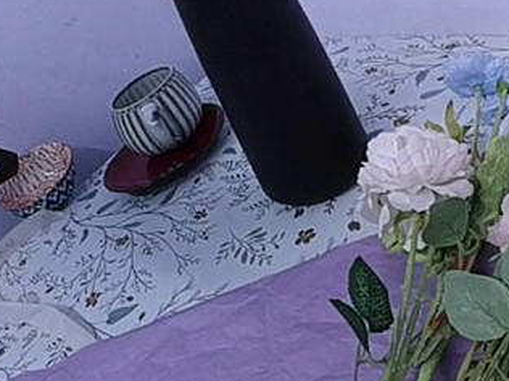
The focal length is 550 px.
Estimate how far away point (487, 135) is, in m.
0.42
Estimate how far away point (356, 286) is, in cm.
28.7
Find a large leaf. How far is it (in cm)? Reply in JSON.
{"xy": [482, 309], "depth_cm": 24.4}
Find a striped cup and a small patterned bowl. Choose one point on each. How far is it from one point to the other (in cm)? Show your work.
Striped cup: pixel (157, 113), depth ≈ 53.1 cm
Small patterned bowl: pixel (45, 180), depth ≈ 62.3 cm
Gap across the image ≈ 18.2 cm
Depth gap = 62.3 - 53.1 = 9.2 cm
Distance = √(gap across the image² + depth gap²) = √(18.2² + 9.2²) = 20.4 cm
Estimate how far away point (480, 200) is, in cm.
31.8
